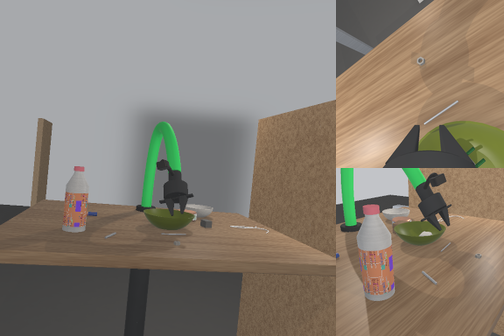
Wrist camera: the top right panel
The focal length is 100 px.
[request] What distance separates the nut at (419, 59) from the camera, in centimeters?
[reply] 23.1
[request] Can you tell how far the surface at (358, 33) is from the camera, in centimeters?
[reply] 159.1
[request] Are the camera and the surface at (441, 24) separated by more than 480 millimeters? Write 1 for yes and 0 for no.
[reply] 0
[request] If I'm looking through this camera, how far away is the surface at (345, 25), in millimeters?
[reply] 1766
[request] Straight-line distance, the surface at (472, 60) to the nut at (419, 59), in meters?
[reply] 0.109
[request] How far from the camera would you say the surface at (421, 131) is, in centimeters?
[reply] 20.9
